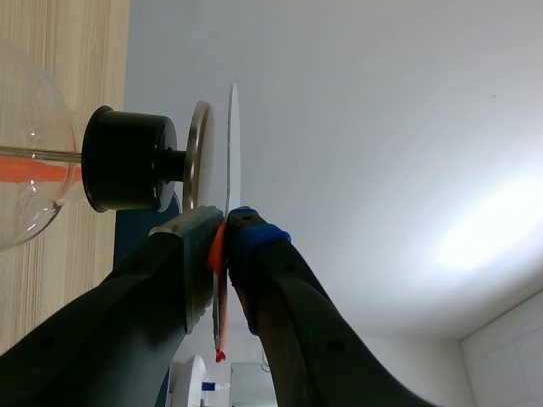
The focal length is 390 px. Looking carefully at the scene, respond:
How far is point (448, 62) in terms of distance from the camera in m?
1.040

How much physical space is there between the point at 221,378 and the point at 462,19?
92.76 inches

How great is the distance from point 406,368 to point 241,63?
233.9 cm

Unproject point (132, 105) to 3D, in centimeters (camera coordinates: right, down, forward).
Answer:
(-41.1, -28.9, 114.9)

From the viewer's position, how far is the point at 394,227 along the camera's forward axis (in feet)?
5.389

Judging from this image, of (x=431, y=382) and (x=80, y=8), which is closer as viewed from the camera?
(x=80, y=8)

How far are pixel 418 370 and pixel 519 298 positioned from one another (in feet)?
2.734

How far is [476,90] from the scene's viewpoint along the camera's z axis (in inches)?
43.65

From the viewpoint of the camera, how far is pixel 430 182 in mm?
1417

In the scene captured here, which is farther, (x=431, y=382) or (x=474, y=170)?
(x=431, y=382)

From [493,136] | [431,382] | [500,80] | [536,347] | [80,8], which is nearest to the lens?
[80,8]

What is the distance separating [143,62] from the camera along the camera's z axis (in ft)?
3.388

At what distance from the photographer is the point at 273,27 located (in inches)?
37.96

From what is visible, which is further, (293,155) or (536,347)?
(536,347)

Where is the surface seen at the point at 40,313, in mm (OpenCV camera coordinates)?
(-200, 95, 329)

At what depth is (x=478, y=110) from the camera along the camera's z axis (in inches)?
45.76

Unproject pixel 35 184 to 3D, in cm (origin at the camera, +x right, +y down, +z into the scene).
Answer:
(-8.1, -0.7, 13.1)

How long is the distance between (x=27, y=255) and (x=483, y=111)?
123.0cm

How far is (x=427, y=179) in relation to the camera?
55.42 inches

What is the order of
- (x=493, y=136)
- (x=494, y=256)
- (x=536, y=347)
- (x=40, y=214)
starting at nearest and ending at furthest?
(x=40, y=214) < (x=493, y=136) < (x=494, y=256) < (x=536, y=347)

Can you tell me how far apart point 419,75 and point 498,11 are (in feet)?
0.721

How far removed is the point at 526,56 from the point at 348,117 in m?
0.476

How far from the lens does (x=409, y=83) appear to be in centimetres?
109.4
